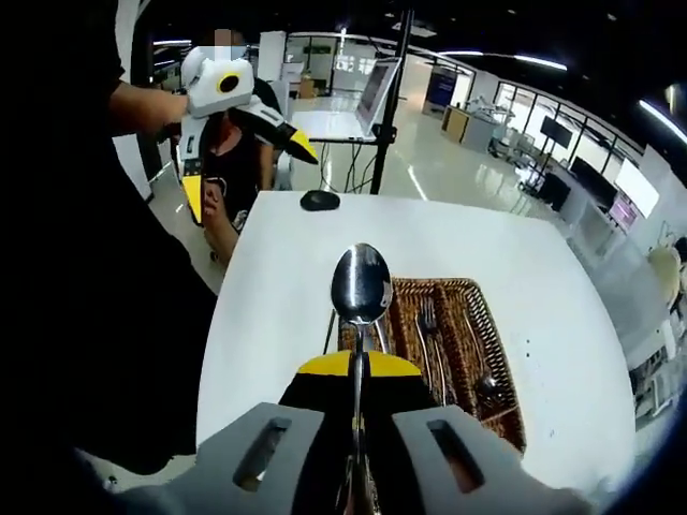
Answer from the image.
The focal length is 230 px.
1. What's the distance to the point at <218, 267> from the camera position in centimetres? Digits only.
134.5
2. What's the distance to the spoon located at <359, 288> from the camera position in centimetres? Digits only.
14.2
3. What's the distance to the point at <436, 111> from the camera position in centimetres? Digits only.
521.4
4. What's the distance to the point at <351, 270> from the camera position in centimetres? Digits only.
14.8
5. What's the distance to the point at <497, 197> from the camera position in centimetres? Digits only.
274.6
